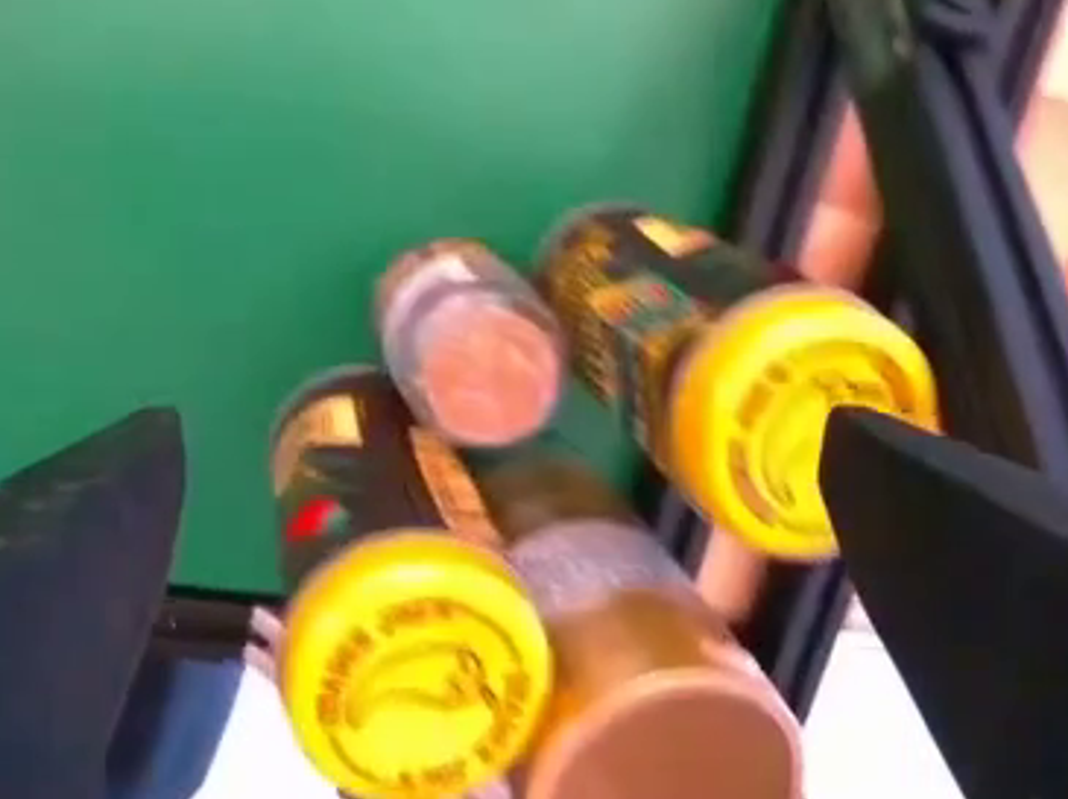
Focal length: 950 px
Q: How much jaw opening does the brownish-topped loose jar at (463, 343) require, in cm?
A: ~3.8 cm
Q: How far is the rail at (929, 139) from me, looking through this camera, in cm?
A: ~20.1 cm
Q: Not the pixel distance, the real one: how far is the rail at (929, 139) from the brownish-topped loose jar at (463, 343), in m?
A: ~0.109 m
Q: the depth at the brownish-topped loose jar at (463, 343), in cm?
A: ~21.7 cm
